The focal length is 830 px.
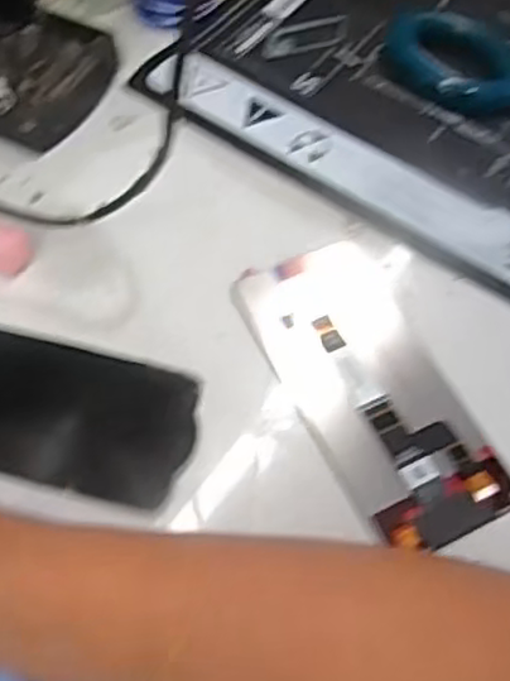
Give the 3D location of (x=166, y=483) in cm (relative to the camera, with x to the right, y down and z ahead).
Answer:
(-4.1, 6.4, 38.4)

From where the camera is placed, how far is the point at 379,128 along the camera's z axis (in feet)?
1.64

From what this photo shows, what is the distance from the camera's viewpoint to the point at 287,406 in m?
0.40

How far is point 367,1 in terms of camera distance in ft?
1.84

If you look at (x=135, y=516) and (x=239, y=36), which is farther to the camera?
(x=239, y=36)

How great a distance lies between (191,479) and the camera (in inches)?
15.11

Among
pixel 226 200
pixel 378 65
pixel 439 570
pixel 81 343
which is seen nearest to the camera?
pixel 439 570

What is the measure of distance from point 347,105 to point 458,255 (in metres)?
0.13

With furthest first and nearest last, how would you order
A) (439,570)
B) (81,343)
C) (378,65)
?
(378,65)
(81,343)
(439,570)

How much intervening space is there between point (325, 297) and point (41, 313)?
0.487 feet

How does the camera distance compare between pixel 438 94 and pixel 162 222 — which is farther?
pixel 438 94

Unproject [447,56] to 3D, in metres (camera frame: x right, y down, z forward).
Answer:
(0.122, -0.179, 0.512)

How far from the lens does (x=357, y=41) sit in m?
0.54

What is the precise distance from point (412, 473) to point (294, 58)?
284 mm

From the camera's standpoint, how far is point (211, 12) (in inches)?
21.42

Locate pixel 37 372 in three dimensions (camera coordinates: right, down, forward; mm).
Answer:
(-108, 15, 412)

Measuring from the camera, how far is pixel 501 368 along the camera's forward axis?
419 mm

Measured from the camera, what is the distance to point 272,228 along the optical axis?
0.46 m

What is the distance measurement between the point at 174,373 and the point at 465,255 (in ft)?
0.56

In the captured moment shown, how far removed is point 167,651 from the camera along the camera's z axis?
0.26 metres

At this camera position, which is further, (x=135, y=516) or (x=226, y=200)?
(x=226, y=200)

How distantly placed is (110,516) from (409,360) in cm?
16.2

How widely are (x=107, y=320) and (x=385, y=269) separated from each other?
0.15 meters
